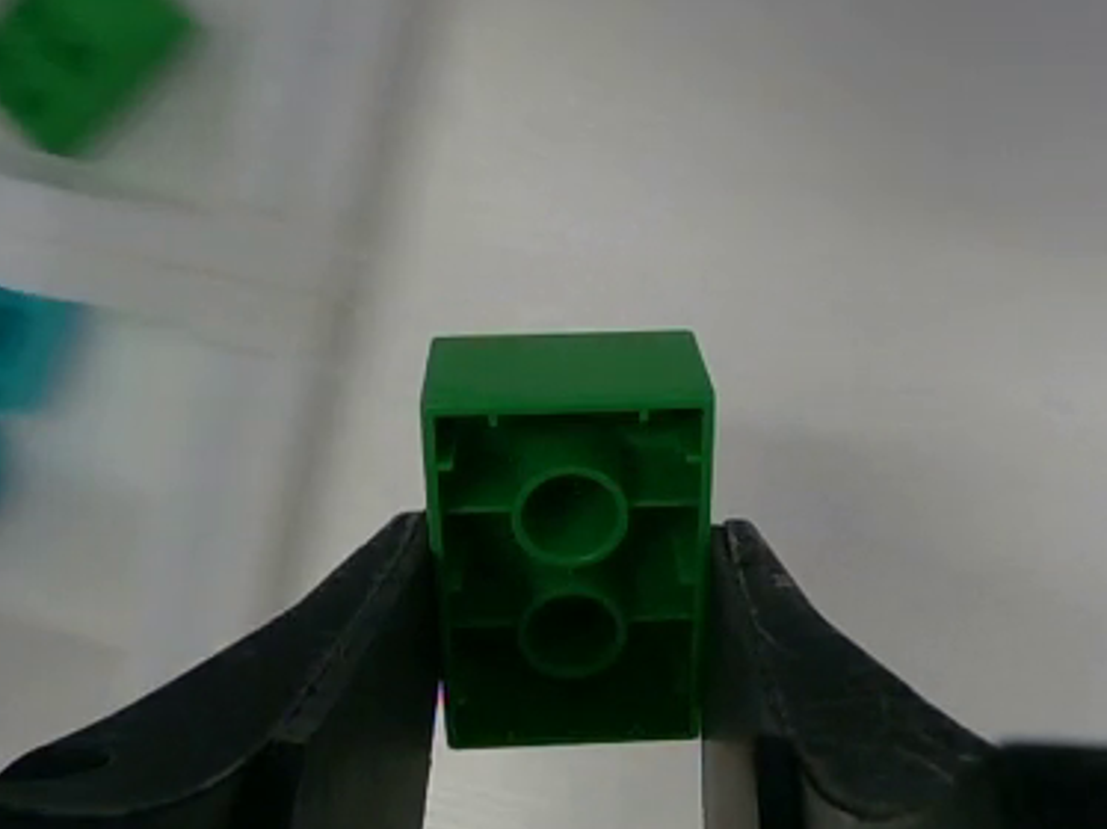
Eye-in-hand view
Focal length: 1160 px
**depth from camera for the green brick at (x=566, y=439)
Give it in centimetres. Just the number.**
13.3

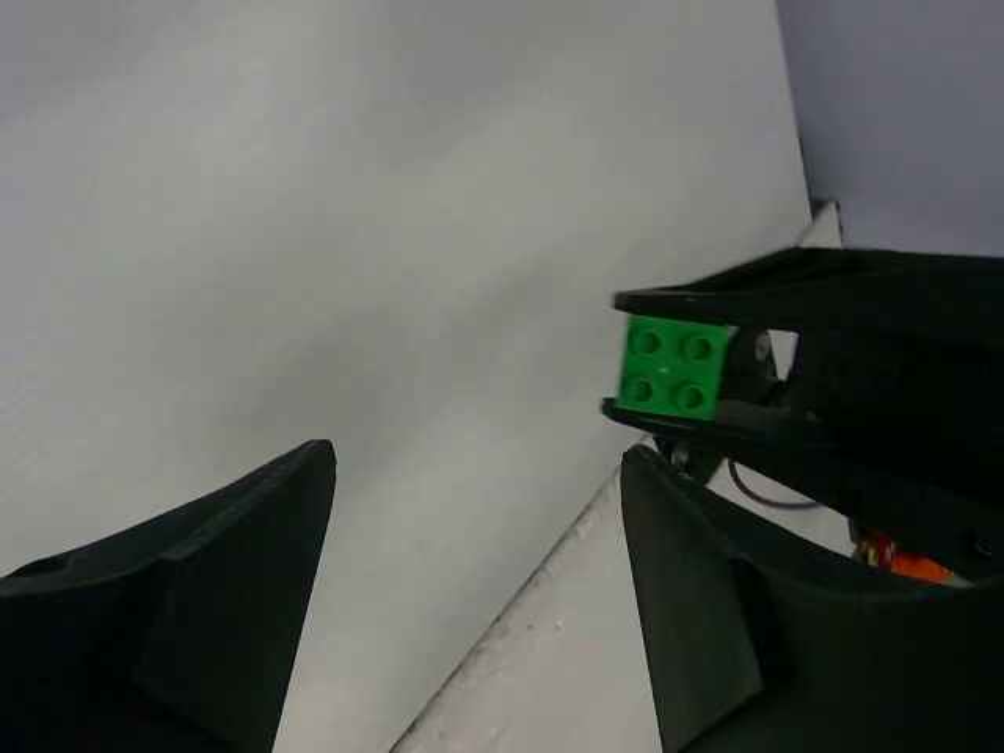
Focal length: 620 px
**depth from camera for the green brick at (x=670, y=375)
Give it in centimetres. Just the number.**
19.9

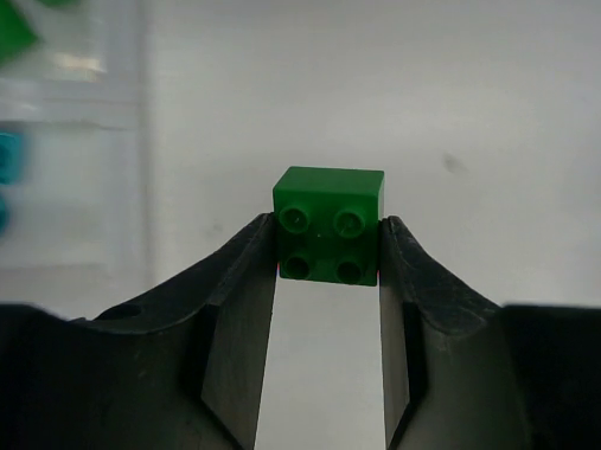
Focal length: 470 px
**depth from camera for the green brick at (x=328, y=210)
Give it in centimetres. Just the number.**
13.6

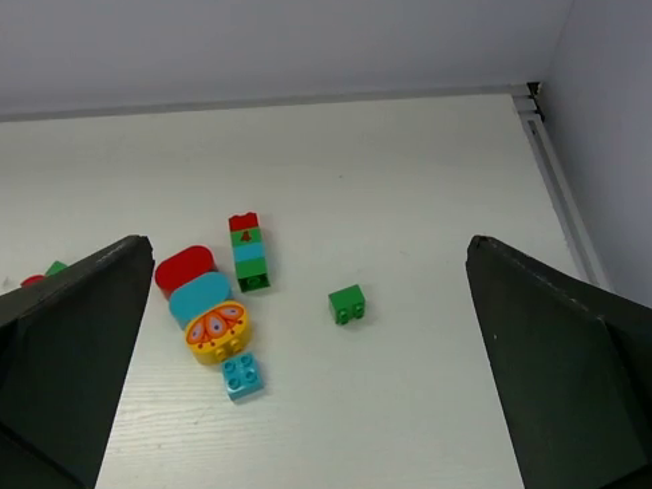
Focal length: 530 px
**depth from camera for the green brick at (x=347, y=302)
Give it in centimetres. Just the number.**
50.6

